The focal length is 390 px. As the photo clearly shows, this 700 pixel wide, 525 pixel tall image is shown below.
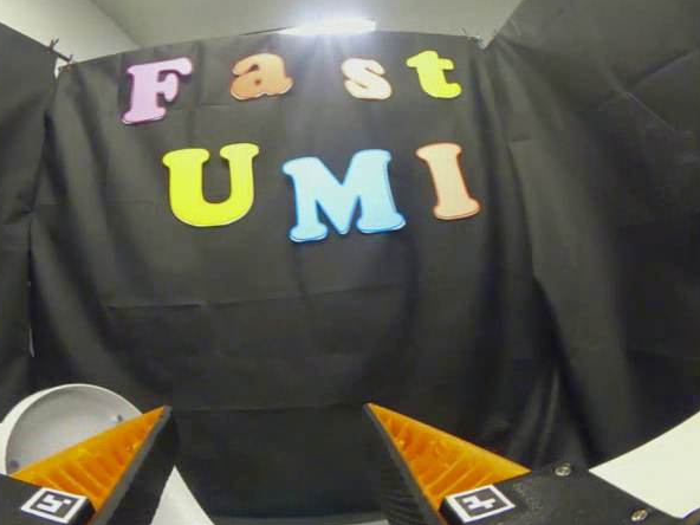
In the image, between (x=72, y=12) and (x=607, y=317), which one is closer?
(x=607, y=317)

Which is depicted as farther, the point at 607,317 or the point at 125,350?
the point at 125,350

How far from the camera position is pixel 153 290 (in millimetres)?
1030

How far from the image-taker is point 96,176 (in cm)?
107.7

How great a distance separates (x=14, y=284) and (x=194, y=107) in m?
0.97

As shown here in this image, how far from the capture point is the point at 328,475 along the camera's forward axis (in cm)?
99.2

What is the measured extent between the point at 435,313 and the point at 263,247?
0.55m

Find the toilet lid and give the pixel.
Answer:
(49,425)

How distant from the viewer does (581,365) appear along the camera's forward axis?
0.87m

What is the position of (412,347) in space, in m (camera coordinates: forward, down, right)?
(1.087, 0.277, 0.185)

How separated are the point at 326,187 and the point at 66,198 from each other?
0.87 meters

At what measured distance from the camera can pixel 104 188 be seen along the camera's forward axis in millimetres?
1075

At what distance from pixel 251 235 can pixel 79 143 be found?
0.78 metres

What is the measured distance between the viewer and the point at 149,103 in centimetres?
122.6

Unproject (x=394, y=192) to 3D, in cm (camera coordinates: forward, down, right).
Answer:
(120.0, -25.1, 14.4)

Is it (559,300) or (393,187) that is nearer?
(559,300)

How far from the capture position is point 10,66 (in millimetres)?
889

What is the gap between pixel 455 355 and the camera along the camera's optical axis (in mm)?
1098
